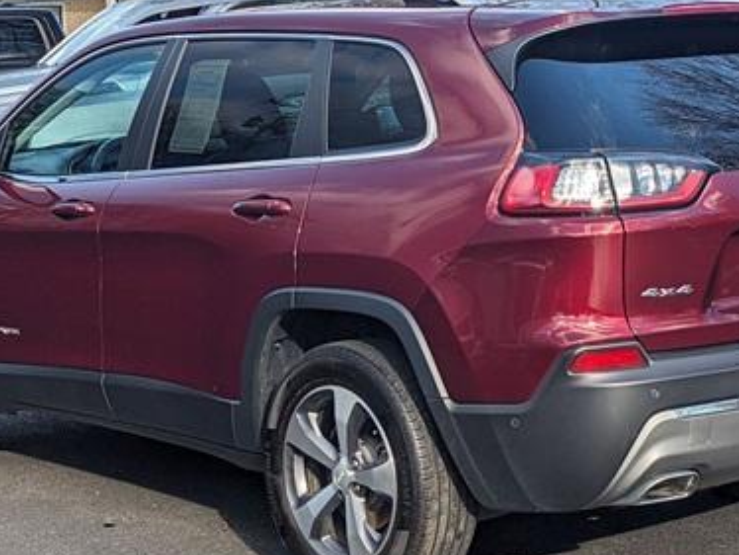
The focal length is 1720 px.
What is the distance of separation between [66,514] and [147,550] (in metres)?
0.62

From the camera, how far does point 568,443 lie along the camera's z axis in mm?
4677

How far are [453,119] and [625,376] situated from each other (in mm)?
934

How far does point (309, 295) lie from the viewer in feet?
17.4

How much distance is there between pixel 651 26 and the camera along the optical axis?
5.13m

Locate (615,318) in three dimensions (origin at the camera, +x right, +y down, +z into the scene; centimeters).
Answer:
(67, 11, 468)

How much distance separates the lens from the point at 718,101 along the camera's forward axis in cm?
509

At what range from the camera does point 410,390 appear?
507 cm

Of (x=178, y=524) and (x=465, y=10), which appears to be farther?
(x=178, y=524)

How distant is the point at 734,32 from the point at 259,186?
1567 millimetres

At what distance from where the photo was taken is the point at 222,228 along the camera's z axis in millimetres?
5610

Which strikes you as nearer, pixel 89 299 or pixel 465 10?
pixel 465 10

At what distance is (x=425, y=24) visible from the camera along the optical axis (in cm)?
526

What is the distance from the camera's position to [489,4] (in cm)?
543

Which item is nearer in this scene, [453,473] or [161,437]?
[453,473]

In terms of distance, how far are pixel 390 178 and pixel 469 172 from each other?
0.32m

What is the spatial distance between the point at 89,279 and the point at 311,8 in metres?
1.27

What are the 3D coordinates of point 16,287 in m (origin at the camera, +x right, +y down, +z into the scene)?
(-1.33, 0.04, 6.54)

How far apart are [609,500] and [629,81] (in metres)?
1.21

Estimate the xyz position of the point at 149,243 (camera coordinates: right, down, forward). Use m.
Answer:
(-0.75, -0.11, 5.90)

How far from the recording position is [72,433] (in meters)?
7.78
